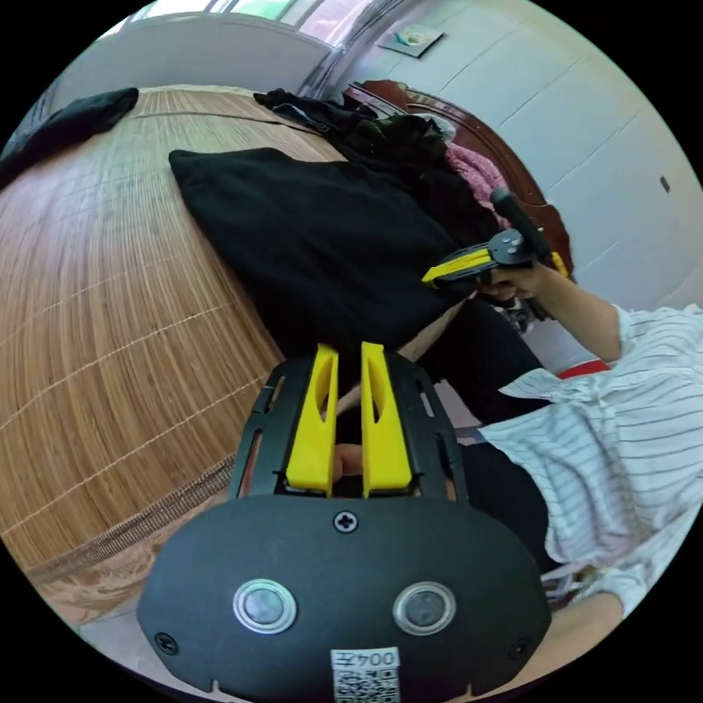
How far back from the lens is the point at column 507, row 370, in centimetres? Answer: 49.3
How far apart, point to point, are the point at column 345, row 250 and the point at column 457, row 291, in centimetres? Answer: 25.5
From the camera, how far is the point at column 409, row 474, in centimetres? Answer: 6.4
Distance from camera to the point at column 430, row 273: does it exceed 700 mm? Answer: Nope
